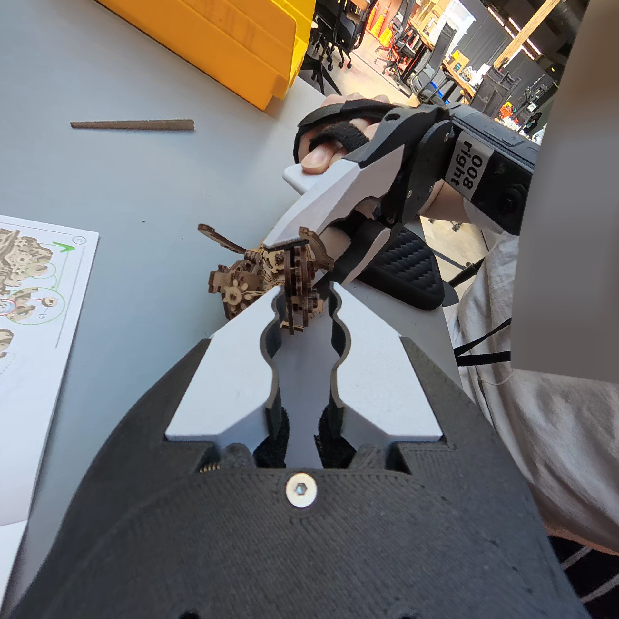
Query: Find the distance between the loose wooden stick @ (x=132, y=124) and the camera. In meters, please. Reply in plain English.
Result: In camera coordinates, the loose wooden stick @ (x=132, y=124) has a depth of 0.228 meters.
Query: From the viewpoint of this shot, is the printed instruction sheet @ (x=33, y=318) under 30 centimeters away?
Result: yes
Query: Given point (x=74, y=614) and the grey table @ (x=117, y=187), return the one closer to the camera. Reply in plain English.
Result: Measured from the camera, the closer of point (x=74, y=614) and the grey table @ (x=117, y=187) is point (x=74, y=614).
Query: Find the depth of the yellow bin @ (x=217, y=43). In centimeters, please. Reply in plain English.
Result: The range from the camera to the yellow bin @ (x=217, y=43) is 30.8 centimeters.
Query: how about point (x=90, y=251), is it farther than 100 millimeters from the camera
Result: yes
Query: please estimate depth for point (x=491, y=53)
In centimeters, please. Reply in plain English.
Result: Point (x=491, y=53) lies at roughly 467.5 centimeters from the camera.
